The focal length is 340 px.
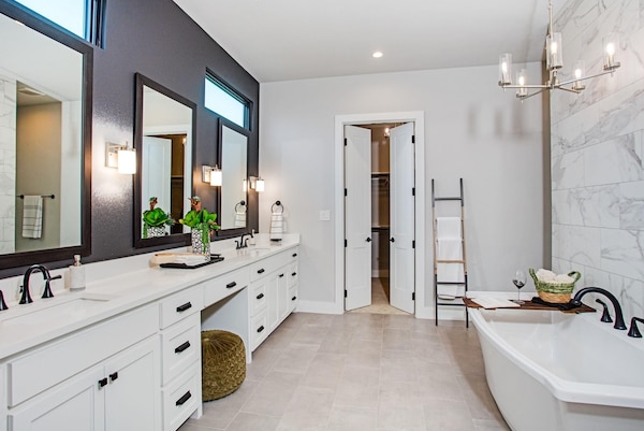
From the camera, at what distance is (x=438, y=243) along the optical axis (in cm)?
396

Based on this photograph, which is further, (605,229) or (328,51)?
(328,51)

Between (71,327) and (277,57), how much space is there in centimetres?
331

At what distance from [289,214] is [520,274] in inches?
103

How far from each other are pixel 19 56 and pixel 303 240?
10.5ft

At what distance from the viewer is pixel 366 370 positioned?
2.78m

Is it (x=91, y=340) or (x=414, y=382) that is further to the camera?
(x=414, y=382)

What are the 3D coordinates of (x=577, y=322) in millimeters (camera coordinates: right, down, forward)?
(1794, 751, 2396)

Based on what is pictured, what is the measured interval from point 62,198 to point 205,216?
1.00m

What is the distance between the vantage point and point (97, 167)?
6.47 feet

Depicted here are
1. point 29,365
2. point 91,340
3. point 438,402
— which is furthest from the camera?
point 438,402

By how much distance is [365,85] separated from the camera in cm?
418

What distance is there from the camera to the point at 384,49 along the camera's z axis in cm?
352

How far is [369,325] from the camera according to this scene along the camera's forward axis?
3847 millimetres

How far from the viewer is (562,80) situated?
287cm

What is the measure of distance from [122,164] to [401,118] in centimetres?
312

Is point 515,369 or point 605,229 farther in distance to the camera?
point 605,229

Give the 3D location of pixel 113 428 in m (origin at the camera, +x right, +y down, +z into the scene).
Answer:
(-0.89, 0.91, 1.44)

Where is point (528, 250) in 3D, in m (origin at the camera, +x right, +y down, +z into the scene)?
(2.34, 0.40, 3.86)

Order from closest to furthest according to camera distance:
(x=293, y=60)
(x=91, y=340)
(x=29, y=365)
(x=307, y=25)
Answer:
(x=29, y=365)
(x=91, y=340)
(x=307, y=25)
(x=293, y=60)

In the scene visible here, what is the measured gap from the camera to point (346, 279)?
14.2ft

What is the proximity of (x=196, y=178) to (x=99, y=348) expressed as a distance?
1836mm

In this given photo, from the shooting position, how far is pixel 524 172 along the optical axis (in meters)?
3.86
